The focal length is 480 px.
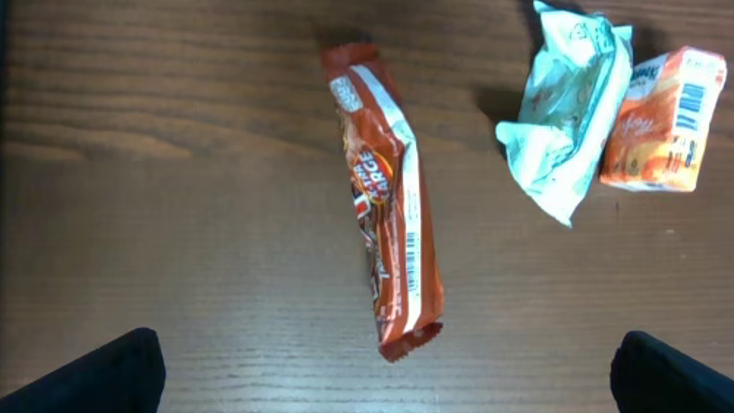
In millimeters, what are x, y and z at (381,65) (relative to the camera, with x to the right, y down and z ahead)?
(9, -82, 273)

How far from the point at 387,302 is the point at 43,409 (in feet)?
0.61

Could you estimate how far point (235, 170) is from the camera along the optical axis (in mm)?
277

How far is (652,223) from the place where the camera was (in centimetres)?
29.1

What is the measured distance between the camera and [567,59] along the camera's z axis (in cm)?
25.2

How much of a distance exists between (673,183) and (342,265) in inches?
7.25

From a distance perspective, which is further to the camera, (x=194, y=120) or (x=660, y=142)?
(x=194, y=120)

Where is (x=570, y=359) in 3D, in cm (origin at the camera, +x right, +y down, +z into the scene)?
(12.5, 9.4, 28.9)

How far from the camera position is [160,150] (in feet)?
0.90

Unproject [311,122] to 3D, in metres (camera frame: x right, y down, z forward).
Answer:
(-0.032, -0.050, 0.279)

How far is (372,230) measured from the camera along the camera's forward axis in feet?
0.86

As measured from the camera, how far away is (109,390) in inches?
3.34

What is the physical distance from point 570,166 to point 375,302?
0.13m

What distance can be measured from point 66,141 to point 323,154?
14.4cm

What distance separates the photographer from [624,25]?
29.0 cm

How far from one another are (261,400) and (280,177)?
0.13 meters

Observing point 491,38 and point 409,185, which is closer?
point 409,185

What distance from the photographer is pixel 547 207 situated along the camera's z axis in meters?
0.28

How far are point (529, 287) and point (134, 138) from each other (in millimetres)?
248

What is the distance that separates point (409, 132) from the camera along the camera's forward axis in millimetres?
252

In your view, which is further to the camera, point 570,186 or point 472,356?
point 472,356
